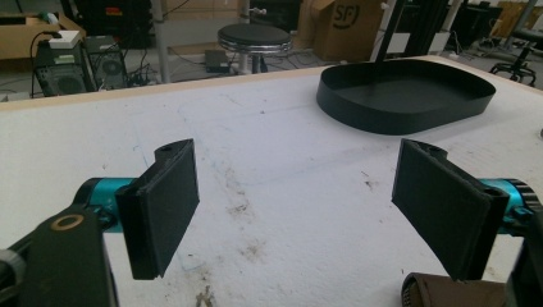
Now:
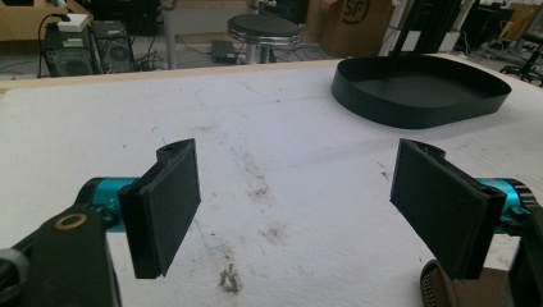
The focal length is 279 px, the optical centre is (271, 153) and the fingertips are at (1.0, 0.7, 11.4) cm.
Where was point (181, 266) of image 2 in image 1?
[156, 291]
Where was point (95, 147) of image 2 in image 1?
[74, 169]
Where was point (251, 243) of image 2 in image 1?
[229, 263]
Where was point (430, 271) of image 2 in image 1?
[410, 285]
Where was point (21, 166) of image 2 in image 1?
out of view
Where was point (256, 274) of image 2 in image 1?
[233, 295]
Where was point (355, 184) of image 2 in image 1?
[338, 196]
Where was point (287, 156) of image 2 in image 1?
[269, 169]
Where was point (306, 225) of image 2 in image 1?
[286, 241]
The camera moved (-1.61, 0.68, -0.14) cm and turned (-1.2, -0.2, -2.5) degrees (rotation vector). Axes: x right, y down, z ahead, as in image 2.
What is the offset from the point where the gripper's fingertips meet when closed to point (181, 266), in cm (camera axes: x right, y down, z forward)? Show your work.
Same point in image 1: (156, 291)
Lens distortion: small
Without the rotation = (156, 291) rotated by (1.2, 0.2, 2.5) degrees = (153, 279)
Parallax in x = 153 - 181 = -28 px
Pixels from centre = 153 - 271 = -118 px
Depth = (focal length × move right - pixels from centre × move ahead) / parallax = (279 × (-1.61) - (-118) × (-0.14)) / (-28) = (-449.19 - 16.52) / (-28) = -465.71 / (-28) = 16.6 cm
Right of the camera = (x - centre x) × depth / focal length = (181 - 271) × 16.6 / 279 = -5.4 cm
Down from the camera = (y - centre y) × depth / focal length = (266 - 153) × 16.6 / 279 = 6.7 cm
Offset = (right, down, depth) - fingertips = (-5.4, 6.7, 16.6) - (1.0, 0.7, 11.4) = (-6.4, 6.0, 5.2) cm
Between the fingers? no
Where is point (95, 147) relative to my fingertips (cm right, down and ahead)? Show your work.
Same point in image 1: (74, 169)
Lens distortion: small
Without the rotation = (74, 169) rotated by (1.2, 0.2, 2.5) degrees = (75, 155)
Parallax in x = 75 - 95 = -20 px
Pixels from centre = 75 - 271 = -196 px
Depth = (focal length × move right - pixels from centre × move ahead) / parallax = (279 × (-1.61) - (-196) × (-0.14)) / (-20) = (-449.19 - 27.44) / (-20) = -476.63 / (-20) = 23.8 cm
Right of the camera ≈ -15.2 cm
Down from the camera ≈ -0.5 cm
Offset = (right, down, depth) - fingertips = (-15.2, -0.5, 23.8) - (1.0, 0.7, 11.4) = (-16.2, -1.2, 12.4) cm
Between the fingers? no
